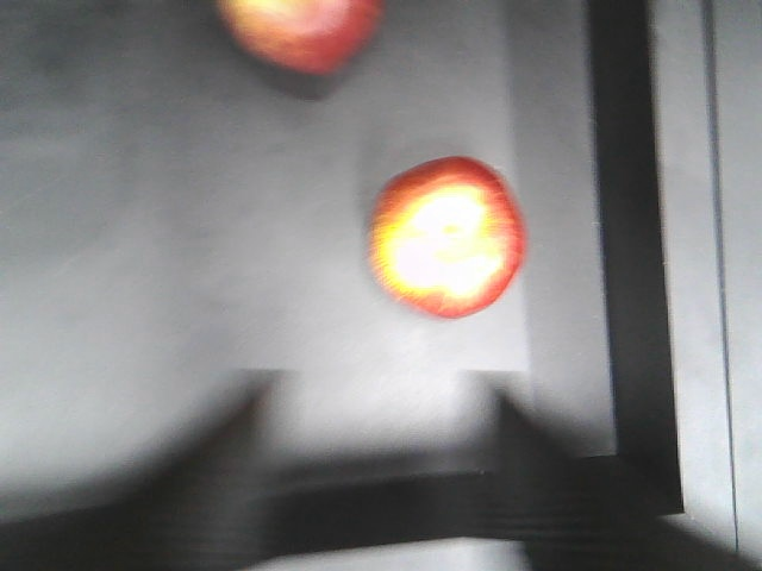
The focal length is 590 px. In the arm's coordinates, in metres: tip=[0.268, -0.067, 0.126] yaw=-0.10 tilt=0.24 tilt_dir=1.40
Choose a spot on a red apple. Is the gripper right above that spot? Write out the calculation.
Red apple: at (448, 237)
Spot straight below the gripper: (374, 282)
Error right in the picture ≈ 0.031 m
Error up in the picture ≈ 0.030 m
Picture right, in the arm's axes = (cos(yaw), sin(yaw)) = (cos(-0.10), sin(-0.10)) = (0.995, -0.100)
Picture up, in the arm's axes = (-sin(yaw), cos(yaw)) = (0.100, 0.995)
Move = error right · picture right + error up · picture up = 0.031 · (0.995, -0.100) + 0.030 · (0.100, 0.995) = (0.034, 0.027) m
Target = tip + move = (0.268, -0.067) + (0.034, 0.027) = (0.302, -0.040) m
Length of the move = √(0.034² + 0.027²) = 0.043 m
Lined up (within 0.02 m)? 0.043 ≥ 0.02, so no
